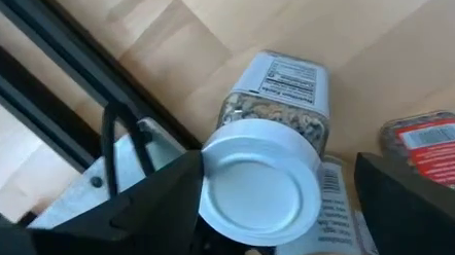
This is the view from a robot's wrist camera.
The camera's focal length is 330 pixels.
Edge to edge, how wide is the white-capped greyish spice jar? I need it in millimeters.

38 mm

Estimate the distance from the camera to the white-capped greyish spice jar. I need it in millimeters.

103 mm

